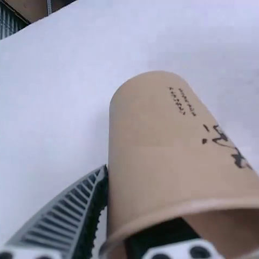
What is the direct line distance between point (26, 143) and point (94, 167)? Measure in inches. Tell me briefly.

Around 3.3 in, point to point.

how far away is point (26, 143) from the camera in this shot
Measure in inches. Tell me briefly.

9.7 in, roughly.

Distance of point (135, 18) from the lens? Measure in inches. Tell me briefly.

Maybe 10.0 in.

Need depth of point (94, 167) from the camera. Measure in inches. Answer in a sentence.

That's 8.3 in.

